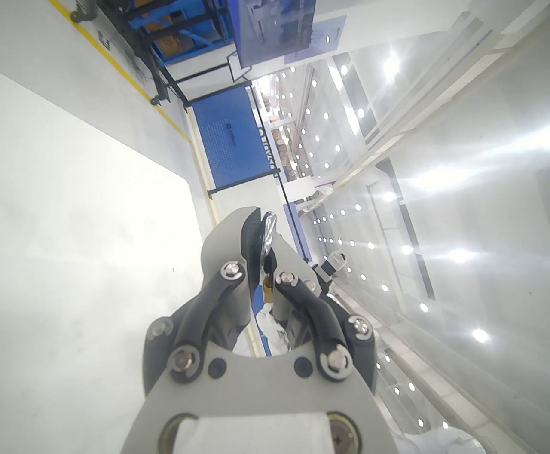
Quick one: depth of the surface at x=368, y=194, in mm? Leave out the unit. 5177
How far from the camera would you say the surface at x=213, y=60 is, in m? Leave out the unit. 2.655
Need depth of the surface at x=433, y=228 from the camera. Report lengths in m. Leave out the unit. 3.819
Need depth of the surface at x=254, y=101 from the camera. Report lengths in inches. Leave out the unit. 127.2
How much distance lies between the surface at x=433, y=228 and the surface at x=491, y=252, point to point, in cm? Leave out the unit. 96.7
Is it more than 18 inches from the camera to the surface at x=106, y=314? Nope
